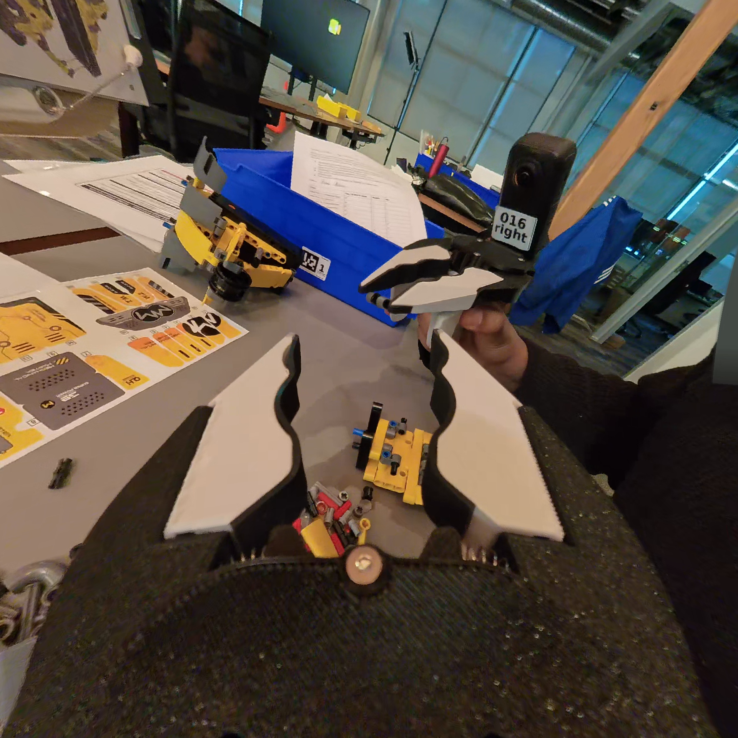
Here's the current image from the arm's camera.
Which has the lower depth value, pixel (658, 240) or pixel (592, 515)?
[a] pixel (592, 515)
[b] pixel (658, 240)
a
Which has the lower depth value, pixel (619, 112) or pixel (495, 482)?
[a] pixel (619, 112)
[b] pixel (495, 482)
b
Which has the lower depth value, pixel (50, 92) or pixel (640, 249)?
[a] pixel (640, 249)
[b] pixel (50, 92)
b
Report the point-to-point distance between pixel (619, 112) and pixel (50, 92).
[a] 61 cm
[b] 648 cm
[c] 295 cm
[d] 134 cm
b
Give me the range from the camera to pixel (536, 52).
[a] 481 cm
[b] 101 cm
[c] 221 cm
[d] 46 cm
a
